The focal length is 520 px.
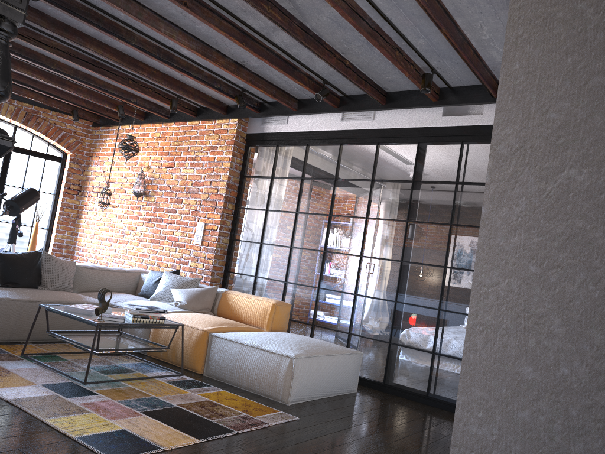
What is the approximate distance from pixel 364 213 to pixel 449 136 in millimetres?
1069

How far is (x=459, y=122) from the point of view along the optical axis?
467 cm

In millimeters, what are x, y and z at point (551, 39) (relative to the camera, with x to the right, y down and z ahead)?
(298, -229, 627)

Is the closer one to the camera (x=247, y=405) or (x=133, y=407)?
(x=133, y=407)

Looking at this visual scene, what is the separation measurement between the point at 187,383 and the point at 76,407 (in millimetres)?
1022

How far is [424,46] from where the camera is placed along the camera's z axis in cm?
387

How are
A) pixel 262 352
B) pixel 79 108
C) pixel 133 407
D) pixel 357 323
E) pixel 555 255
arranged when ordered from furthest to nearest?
1. pixel 79 108
2. pixel 357 323
3. pixel 262 352
4. pixel 133 407
5. pixel 555 255

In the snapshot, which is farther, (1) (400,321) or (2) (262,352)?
(1) (400,321)

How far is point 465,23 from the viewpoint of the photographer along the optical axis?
3.45 meters

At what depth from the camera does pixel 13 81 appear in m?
6.14

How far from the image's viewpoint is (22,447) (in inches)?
91.1

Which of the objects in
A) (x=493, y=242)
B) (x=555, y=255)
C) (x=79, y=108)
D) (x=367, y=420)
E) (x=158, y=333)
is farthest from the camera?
(x=79, y=108)

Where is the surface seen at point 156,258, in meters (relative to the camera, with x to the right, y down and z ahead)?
(-1.82, 0.35, 6.51)

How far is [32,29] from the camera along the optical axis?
476 centimetres

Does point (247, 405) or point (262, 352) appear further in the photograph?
point (262, 352)

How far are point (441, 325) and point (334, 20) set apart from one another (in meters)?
2.62

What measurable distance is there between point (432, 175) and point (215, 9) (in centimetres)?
234

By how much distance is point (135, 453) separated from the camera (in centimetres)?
242

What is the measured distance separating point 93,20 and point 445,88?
9.70 feet

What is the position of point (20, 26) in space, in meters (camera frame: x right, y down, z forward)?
(-1.04, -0.75, 1.94)

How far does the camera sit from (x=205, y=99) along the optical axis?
19.1ft

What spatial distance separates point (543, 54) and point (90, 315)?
3705 millimetres

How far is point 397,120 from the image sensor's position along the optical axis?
16.5 feet
